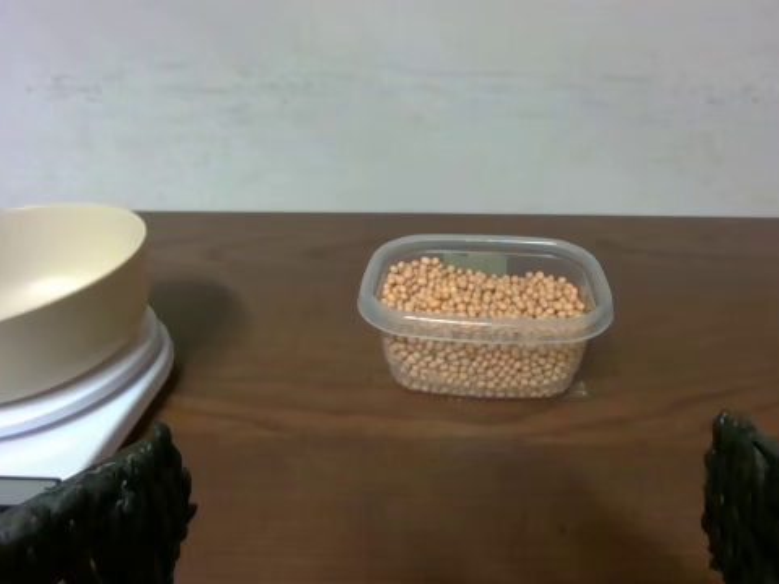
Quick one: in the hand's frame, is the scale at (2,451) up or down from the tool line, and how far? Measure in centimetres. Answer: 13.1 centimetres down
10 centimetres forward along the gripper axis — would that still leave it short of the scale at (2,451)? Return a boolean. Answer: true
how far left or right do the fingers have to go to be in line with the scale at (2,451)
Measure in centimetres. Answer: 24.0 centimetres left
